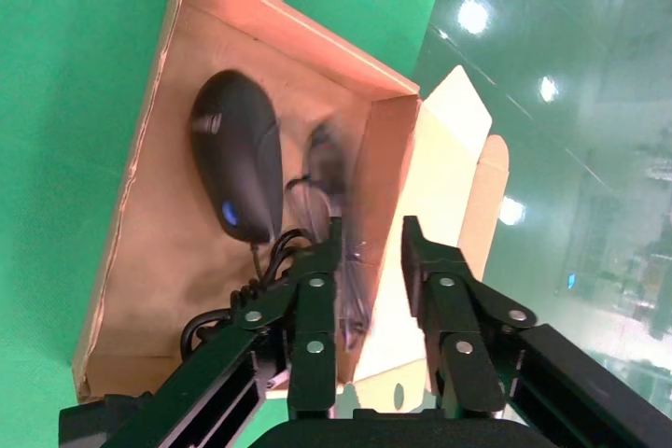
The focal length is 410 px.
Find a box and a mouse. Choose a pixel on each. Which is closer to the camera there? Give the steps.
Box: pixel (175, 268), depth ≈ 25.7 cm
Mouse: pixel (234, 134), depth ≈ 23.3 cm
Compare the depths: 23.3 < 25.7
Closer: mouse
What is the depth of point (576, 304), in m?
0.695
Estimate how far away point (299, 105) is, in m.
0.293
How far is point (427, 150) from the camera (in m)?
0.388
